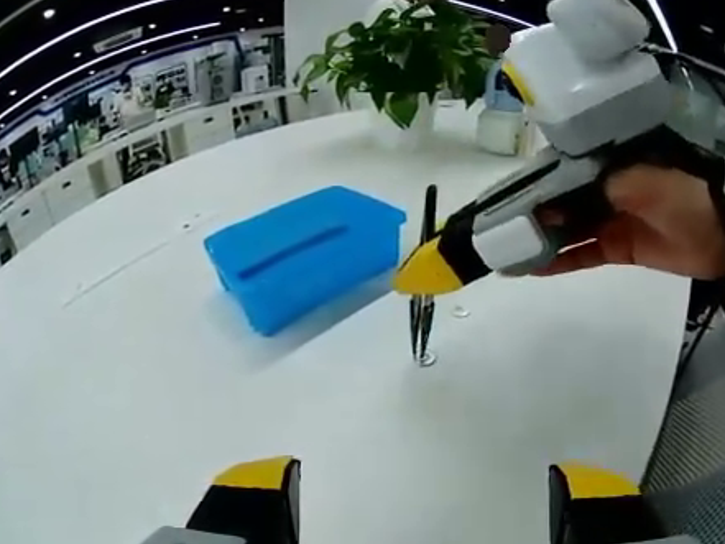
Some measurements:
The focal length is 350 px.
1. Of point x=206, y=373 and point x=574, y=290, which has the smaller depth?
Point x=206, y=373
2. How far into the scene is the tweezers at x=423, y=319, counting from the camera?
22.3 centimetres
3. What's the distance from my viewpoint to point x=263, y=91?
277.6 centimetres
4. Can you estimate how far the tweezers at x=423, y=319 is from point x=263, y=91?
320.8 centimetres
